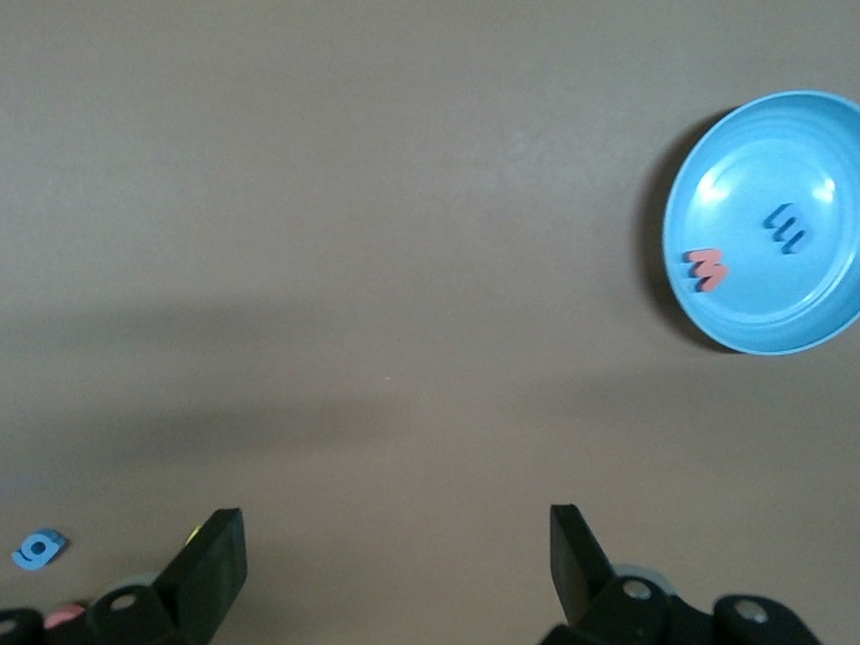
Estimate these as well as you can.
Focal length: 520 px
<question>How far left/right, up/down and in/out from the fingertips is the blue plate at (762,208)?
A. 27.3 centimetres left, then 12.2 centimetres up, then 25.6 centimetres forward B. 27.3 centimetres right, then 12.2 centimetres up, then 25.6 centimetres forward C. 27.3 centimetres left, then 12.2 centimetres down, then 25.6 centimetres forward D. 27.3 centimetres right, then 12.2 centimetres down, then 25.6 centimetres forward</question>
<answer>B</answer>
